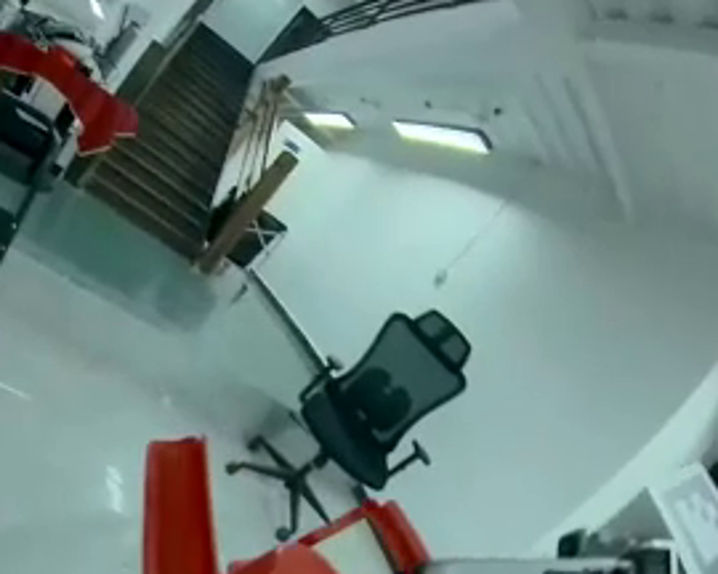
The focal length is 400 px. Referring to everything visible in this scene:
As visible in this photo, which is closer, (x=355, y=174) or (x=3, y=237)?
(x=3, y=237)

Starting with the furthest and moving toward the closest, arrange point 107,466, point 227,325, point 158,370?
point 227,325
point 158,370
point 107,466

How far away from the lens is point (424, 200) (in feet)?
14.170

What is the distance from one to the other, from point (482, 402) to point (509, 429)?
0.264 metres

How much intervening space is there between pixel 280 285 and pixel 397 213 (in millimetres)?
1649

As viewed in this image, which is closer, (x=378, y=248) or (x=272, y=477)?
(x=272, y=477)

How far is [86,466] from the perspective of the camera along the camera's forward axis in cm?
100.0

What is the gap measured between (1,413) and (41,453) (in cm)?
19.5

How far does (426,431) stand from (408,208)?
237.6 centimetres

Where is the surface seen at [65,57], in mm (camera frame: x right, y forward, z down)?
(-1520, 1911, -1493)

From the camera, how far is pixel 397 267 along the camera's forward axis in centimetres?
402.3

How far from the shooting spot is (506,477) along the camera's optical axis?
7.683 ft

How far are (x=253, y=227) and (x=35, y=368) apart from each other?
290.4 cm

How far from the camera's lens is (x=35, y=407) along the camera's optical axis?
1014 mm

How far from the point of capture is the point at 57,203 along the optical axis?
7.082 feet

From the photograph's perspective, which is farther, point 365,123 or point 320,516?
point 365,123

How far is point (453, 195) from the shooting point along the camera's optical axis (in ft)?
13.435

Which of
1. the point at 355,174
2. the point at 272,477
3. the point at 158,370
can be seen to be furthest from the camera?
the point at 355,174

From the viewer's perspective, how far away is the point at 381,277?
13.355 feet

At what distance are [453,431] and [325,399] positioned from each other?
1.174 meters

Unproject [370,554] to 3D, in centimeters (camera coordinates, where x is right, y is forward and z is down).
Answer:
(18.4, 218.0, 156.9)

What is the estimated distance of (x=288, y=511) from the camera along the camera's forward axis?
180.7cm

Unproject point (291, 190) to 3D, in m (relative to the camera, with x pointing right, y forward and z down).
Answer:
(-0.952, 6.269, -1.481)
